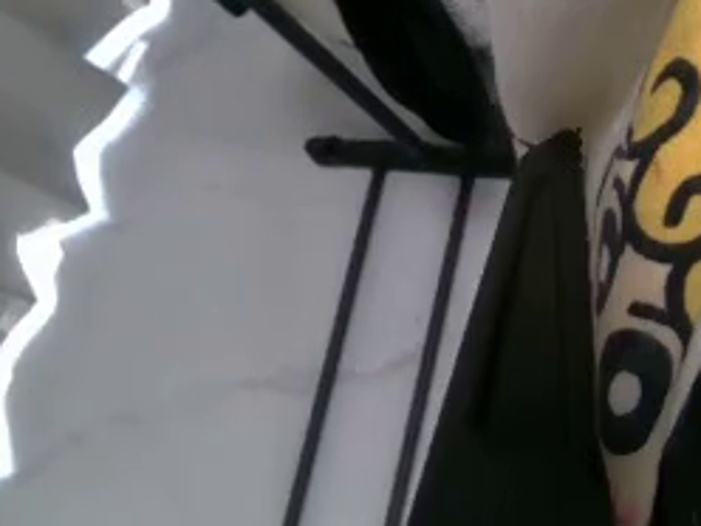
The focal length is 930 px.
**Which has more distance from the camera: point x=383, y=287 or point x=24, y=295?**
point x=24, y=295

**Which has more distance from the camera: point x=35, y=26 or point x=289, y=493?**
point x=35, y=26

**In this picture, how far from the camera is point x=255, y=335, in feet? Just the number.**
4.5

**Find the distance between point x=24, y=295 and point x=60, y=482. Use feet. Just the number.**
1.0

